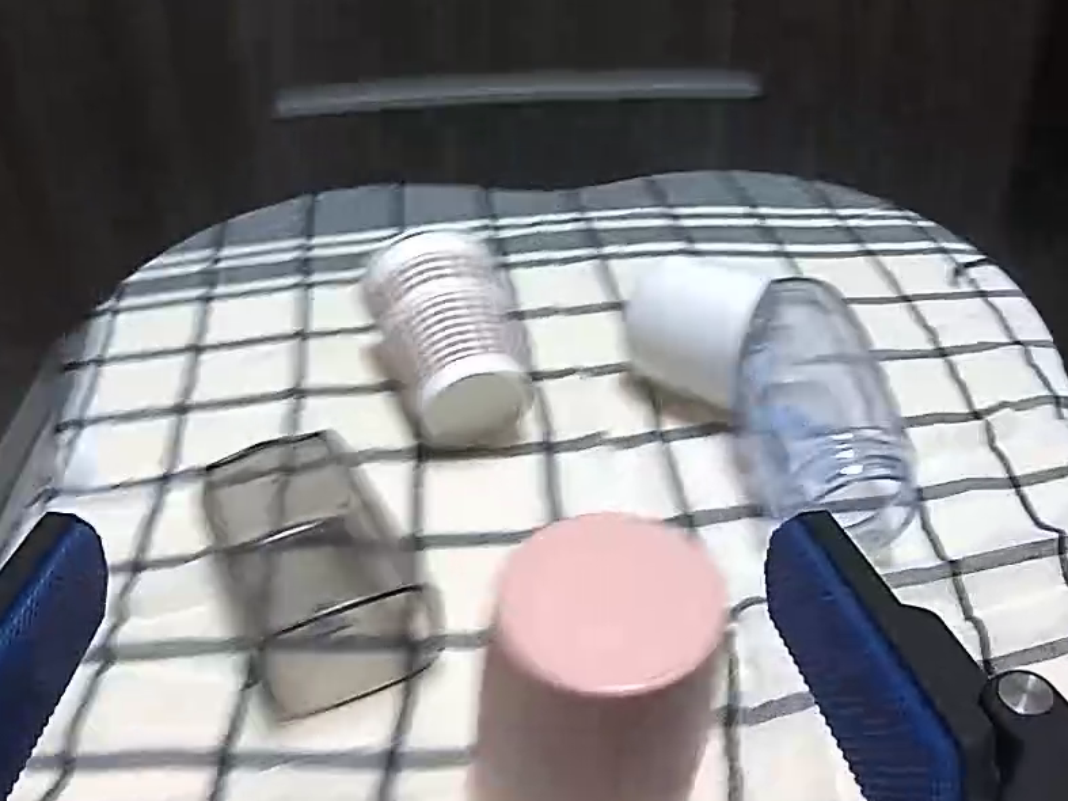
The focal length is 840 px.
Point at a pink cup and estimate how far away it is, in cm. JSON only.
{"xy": [607, 631], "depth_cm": 18.2}
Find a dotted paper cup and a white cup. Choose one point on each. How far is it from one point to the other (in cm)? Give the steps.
Dotted paper cup: pixel (433, 288), depth: about 39.9 cm
White cup: pixel (690, 312), depth: about 38.0 cm
Gap in the image plane: about 12.1 cm
Depth gap = 39.9 - 38.0 = 1.9 cm
Distance = sqrt(gap in the image plane^2 + depth gap^2) = sqrt(12.1^2 + 1.9^2) = 12.2 cm
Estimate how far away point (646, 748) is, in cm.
17.9
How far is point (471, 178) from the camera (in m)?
1.04
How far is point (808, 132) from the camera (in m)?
1.00
